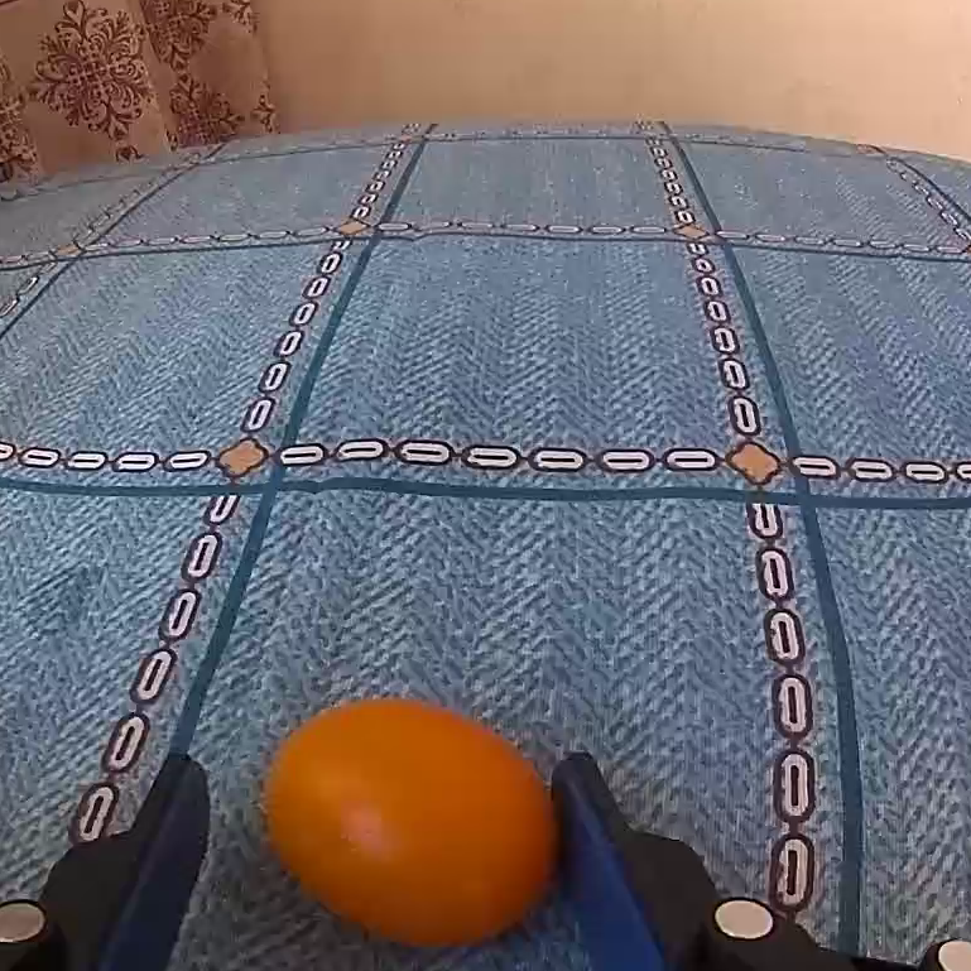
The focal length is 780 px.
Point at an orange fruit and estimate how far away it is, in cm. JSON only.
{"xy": [405, 812], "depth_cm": 10.0}
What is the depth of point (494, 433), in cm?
18.6
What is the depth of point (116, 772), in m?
0.143
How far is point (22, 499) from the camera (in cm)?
19.8
